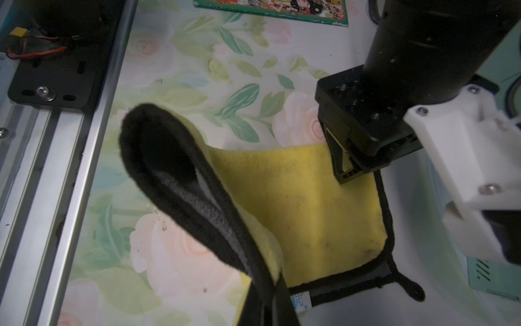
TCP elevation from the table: 4.0 inches
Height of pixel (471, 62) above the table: 5.9 inches
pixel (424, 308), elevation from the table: 0.0 inches
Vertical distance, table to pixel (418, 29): 5.9 inches
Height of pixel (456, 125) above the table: 5.3 inches
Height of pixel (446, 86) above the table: 5.5 inches
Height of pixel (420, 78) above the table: 5.4 inches
